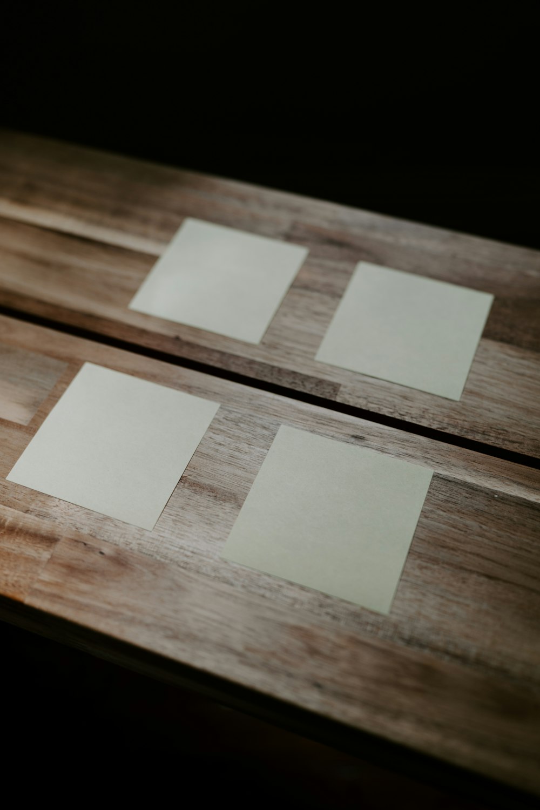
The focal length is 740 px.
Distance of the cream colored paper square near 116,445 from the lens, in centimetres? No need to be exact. 35 cm.
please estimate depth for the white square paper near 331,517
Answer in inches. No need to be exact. 13 in.
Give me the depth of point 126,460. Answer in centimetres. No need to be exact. 35 cm.
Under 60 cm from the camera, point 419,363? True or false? True.
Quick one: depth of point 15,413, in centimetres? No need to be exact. 37 cm.
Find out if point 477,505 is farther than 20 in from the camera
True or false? False.
